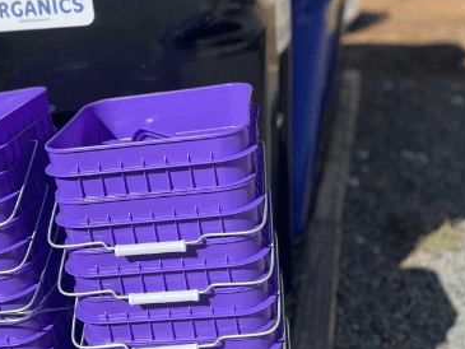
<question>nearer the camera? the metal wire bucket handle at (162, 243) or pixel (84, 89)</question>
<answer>The metal wire bucket handle at (162, 243) sits closer.</answer>
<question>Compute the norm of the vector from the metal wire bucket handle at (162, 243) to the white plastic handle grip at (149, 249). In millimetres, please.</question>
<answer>roughly 17 millimetres</answer>
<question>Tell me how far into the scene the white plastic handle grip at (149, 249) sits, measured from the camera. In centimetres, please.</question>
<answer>About 114.2 centimetres from the camera.</answer>
